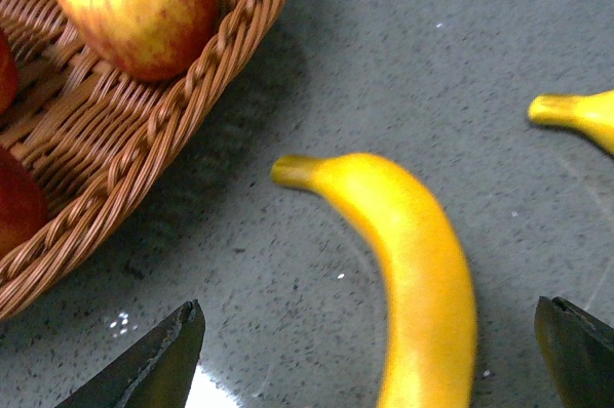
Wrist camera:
What horizontal direction in the frame should the yellow-red apple near 6,75 be shifted so that it lines up with the gripper? right
to avoid bumping into the apple basket near 94,133, should the gripper go left or right? right
